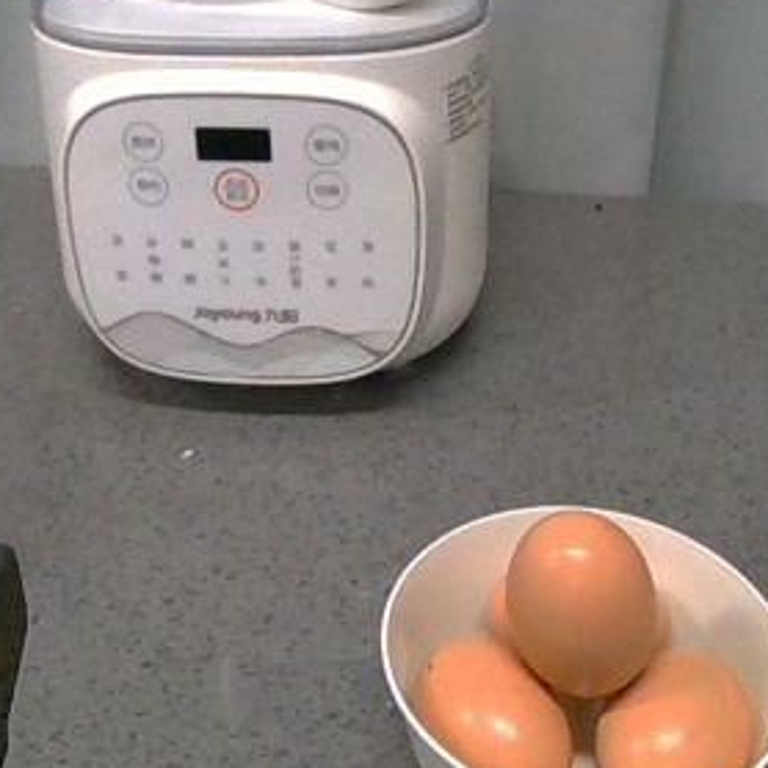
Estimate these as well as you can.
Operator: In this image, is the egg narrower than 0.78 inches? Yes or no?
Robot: no
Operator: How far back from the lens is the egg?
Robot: 11.9 inches
